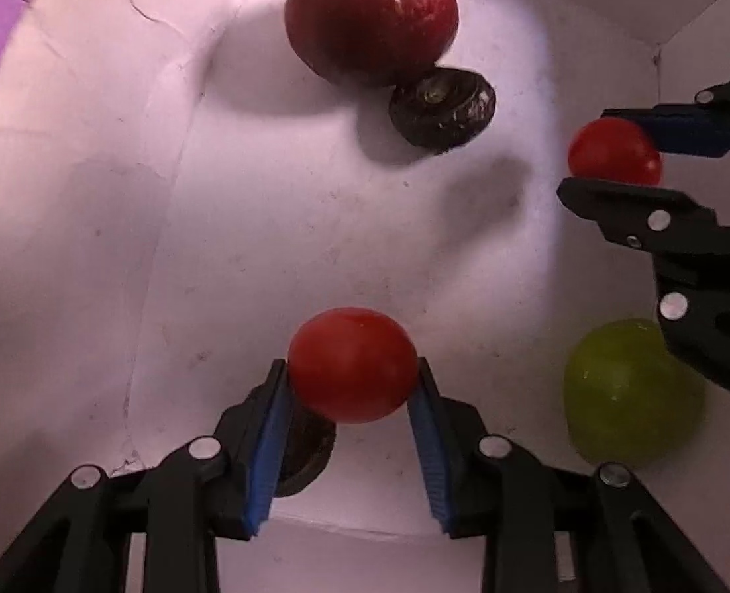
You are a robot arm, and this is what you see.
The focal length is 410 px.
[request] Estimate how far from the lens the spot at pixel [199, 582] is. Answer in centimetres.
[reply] 4.4cm.
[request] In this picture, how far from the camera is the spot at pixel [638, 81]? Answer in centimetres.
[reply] 17.3cm.
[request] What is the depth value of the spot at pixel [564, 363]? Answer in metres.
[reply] 0.170m.
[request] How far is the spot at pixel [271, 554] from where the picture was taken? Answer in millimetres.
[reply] 132mm.
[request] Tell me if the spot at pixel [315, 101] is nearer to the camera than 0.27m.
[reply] Yes.
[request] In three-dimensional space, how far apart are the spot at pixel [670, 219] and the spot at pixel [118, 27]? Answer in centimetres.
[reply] 16.9cm.
